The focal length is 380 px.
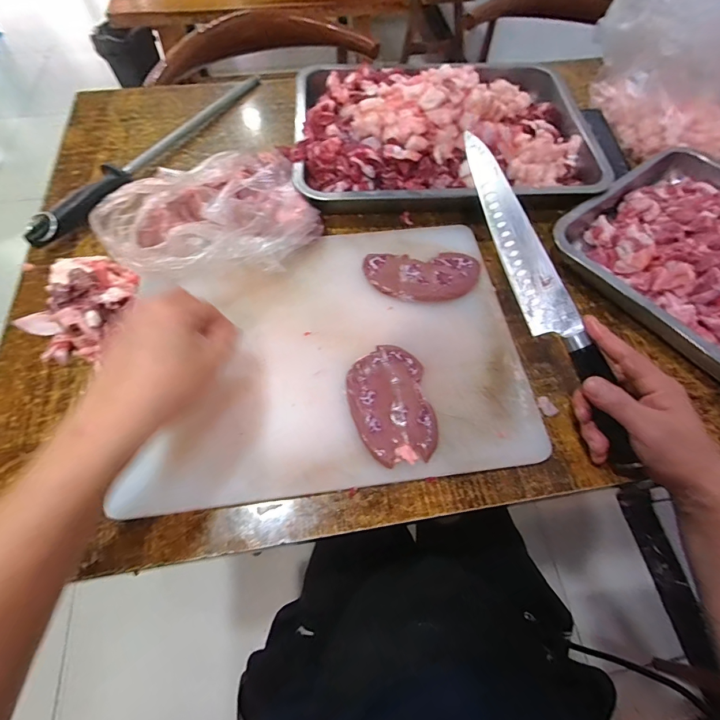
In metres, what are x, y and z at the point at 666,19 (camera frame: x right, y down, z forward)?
(0.372, -0.413, 0.460)

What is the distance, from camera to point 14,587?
7.81 inches

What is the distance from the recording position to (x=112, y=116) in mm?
571

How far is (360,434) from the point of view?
1.115 feet

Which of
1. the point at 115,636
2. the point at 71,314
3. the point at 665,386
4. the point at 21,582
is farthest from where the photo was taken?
the point at 115,636

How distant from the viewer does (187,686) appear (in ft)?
2.80

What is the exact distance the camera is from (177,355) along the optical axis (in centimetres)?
25.2

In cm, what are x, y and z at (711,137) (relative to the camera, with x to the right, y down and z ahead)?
(46.2, -29.3, 49.8)

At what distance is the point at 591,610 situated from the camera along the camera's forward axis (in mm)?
935

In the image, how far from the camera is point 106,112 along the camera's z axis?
0.58 metres

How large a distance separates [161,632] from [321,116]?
1144mm

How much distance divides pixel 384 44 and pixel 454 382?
2.71 metres

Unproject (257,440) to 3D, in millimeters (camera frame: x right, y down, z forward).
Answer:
(-93, 73, 345)

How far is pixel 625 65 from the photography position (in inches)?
20.79

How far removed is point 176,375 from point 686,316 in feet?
1.54

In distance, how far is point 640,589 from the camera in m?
0.94

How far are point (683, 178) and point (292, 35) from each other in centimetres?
70.3

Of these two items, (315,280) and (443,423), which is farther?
(315,280)

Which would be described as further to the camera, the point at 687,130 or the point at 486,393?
the point at 687,130

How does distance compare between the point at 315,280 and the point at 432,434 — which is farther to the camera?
the point at 315,280

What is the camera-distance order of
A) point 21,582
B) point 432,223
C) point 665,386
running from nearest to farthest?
1. point 21,582
2. point 665,386
3. point 432,223

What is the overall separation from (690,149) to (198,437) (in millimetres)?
706

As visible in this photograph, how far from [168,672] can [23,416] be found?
0.86 metres
